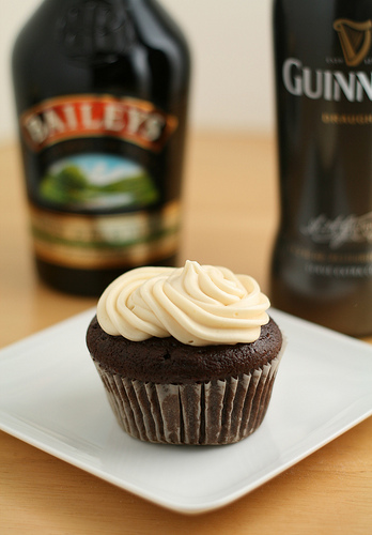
the cupcake at [185, 353] how wide
Tell me briefly.
Answer:
I'd say 69 mm.
How long would the cream colored frosting at [185, 305] be if I held it up to a ruler? Tell me briefly.
Answer:
I'd put the cream colored frosting at [185, 305] at 61 mm.
Report the depth value at the cream colored frosting at [185, 305]. Tell me briefly.
Answer:
Approximately 432 mm.
Measured side to side, is the bottle label at [99, 181] larger than 30 mm? True or false?
Answer:
true
